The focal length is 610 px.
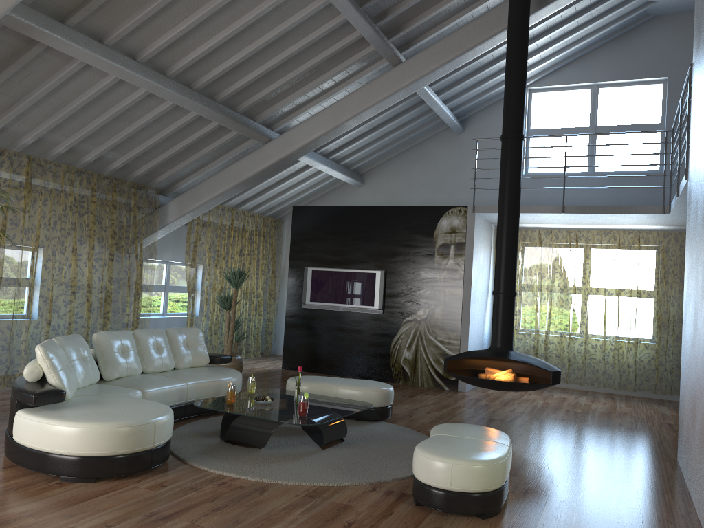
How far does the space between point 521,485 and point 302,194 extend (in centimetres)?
758

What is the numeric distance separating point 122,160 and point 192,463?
4.69 meters

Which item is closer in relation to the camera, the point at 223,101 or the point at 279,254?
the point at 223,101

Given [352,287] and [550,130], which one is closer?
[352,287]

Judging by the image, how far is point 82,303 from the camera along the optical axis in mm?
11653

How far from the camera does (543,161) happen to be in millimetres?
9993

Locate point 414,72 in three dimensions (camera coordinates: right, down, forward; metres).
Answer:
(0.75, -2.31, 7.36)

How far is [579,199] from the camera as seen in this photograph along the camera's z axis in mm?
9605

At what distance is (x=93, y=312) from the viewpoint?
11.9 m

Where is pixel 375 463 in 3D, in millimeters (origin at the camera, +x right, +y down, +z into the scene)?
(173, 1497, 4570)

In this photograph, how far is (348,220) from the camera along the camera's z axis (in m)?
9.36

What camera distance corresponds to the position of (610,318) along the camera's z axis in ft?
46.3

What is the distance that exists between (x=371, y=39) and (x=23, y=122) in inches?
150

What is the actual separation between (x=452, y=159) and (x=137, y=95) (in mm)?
5639

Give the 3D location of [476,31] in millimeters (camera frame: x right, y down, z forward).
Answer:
(1442, -2704, 7085)

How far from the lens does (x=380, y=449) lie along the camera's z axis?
5003 millimetres

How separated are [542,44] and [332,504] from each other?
765 centimetres

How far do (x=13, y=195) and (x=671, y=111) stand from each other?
11.0m

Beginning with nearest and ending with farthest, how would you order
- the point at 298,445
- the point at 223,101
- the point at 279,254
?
the point at 298,445 → the point at 223,101 → the point at 279,254

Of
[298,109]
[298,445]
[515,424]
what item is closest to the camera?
[298,445]

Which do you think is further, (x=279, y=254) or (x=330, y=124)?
(x=279, y=254)

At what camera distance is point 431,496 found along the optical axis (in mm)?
3639

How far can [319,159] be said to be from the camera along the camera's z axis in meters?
9.50
